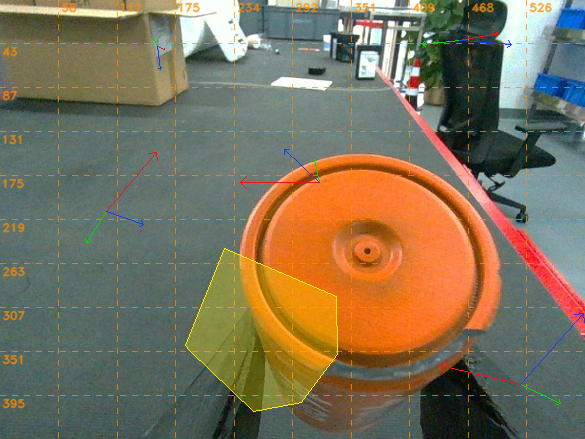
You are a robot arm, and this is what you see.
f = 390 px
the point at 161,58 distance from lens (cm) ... 115.2
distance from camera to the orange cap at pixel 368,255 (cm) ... 6.5
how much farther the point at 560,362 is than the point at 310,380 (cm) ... 32.7
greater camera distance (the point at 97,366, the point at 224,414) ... point at 97,366
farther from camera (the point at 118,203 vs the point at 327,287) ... point at 118,203
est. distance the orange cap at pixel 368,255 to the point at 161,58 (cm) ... 125.2
